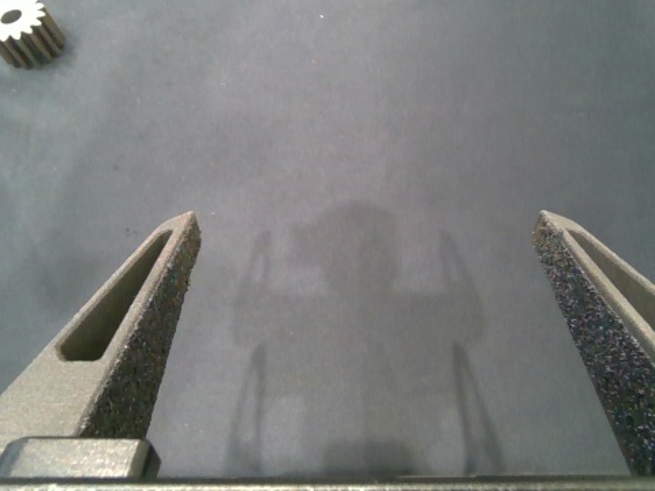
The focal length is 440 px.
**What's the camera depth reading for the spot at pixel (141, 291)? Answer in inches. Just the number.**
3.6

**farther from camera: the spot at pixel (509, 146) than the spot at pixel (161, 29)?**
nope

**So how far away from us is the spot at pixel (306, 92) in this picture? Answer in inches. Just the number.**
11.5

